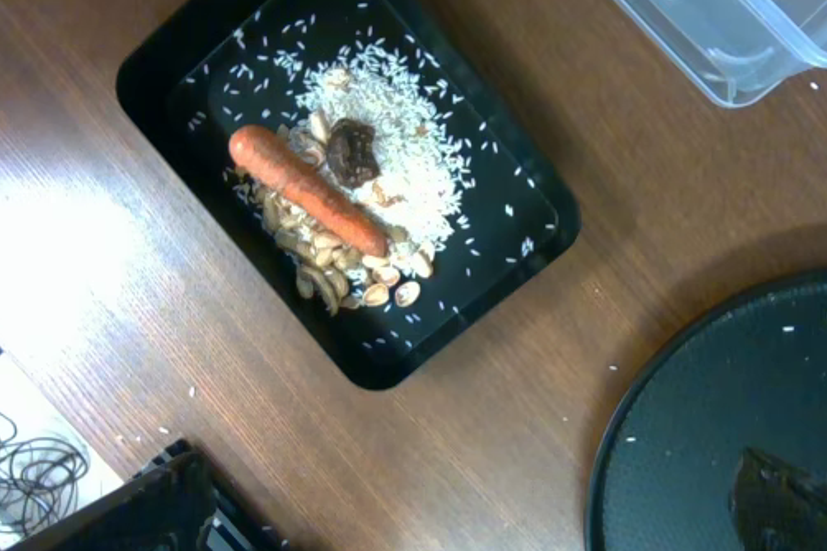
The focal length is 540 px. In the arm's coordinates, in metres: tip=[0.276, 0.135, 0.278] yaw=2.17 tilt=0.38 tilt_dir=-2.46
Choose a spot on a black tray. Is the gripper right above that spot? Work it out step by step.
Black tray: at (175, 75)
Spot straight below the gripper: (488, 308)
Error right in the image ≈ -0.216 m
Error up in the image ≈ 0.159 m
Image right, in the arm's axes = (cos(yaw), sin(yaw)) = (cos(2.17), sin(2.17)) = (-0.564, 0.826)
Image up, in the arm's axes = (-sin(yaw), cos(yaw)) = (-0.826, -0.564)
Move = error right · image right + error up · image up = -0.216 · (-0.564, 0.826) + 0.159 · (-0.826, -0.564) = (-0.010, -0.268) m
Target = tip + move = (0.276, 0.135) + (-0.010, -0.268) = (0.266, -0.133) m
Distance to move = √((-0.010)² + (-0.268)²) = 0.268 m
Lined up (within 0.02 m)? 0.268 ≥ 0.02, so no
